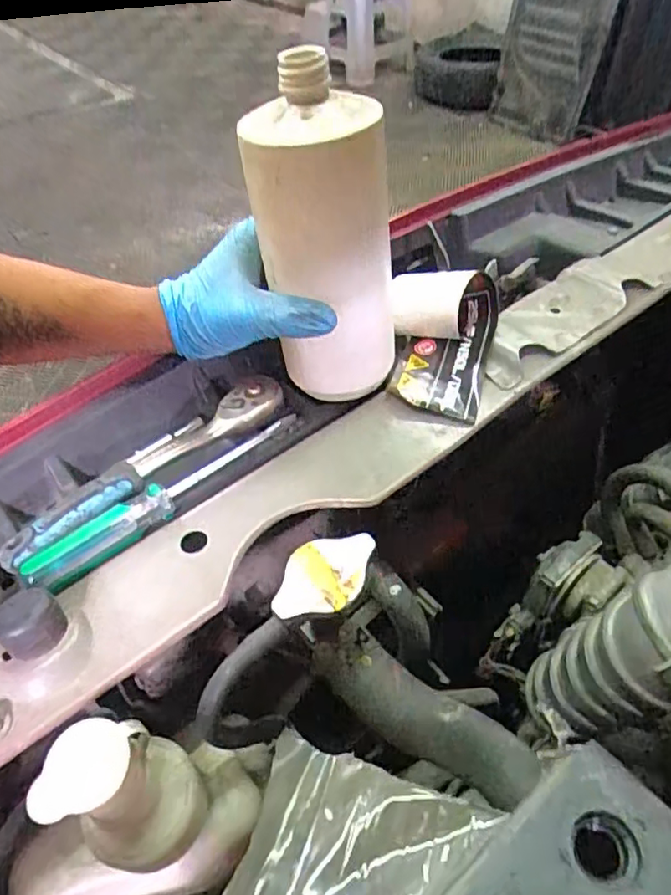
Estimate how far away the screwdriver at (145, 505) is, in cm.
36.0
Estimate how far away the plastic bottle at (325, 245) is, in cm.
37.7
